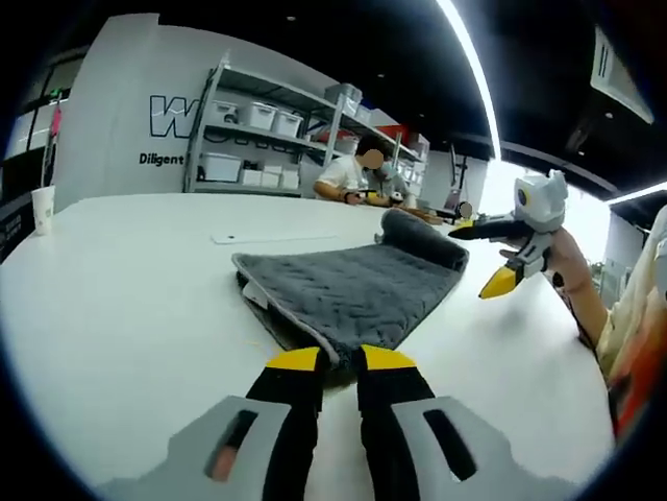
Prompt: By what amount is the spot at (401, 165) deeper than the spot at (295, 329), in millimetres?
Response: 3920

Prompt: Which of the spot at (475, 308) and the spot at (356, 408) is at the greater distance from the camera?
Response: spot at (475, 308)

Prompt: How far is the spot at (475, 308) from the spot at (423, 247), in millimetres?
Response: 176

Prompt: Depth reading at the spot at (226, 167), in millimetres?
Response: 1919

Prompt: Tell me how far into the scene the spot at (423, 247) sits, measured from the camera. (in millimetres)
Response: 400

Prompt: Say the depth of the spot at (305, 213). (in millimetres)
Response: 689

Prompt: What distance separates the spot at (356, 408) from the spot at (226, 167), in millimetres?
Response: 2333

